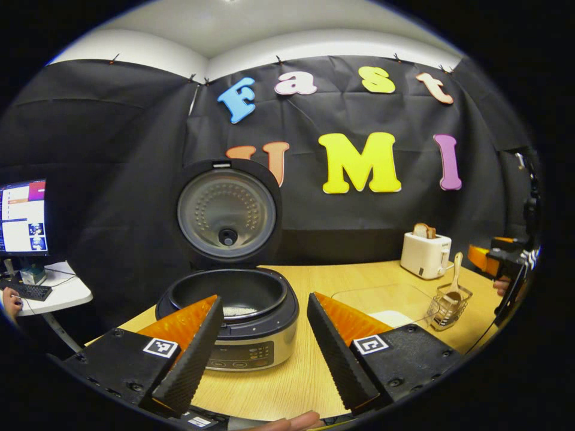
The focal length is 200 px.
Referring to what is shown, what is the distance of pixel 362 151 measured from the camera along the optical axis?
70.3cm

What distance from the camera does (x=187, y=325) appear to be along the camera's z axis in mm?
83

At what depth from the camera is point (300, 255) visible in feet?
2.661

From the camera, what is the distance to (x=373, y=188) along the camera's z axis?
27.86 inches

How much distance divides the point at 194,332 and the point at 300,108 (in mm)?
952

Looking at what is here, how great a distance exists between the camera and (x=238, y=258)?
36.4 cm

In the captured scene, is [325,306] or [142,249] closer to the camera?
[325,306]

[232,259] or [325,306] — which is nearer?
[325,306]

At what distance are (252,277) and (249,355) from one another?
0.591ft

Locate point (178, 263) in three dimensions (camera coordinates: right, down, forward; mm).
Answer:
(-569, 288, 850)

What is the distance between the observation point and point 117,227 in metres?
0.592

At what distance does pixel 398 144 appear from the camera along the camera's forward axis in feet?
2.142

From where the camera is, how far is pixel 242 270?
13.35 inches

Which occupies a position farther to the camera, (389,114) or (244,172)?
(389,114)

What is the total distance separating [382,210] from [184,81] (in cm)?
140.5

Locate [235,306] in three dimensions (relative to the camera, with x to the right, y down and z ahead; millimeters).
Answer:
(-96, 200, 319)

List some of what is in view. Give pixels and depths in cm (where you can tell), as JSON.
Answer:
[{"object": "small white desk", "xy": [64, 292]}, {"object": "clear tray", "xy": [382, 296]}, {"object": "wire holder", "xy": [448, 308]}, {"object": "table", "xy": [292, 377]}, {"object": "keyboard", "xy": [27, 291]}, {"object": "toaster", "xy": [425, 254], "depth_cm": 51.1}]

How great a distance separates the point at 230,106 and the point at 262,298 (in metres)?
1.048
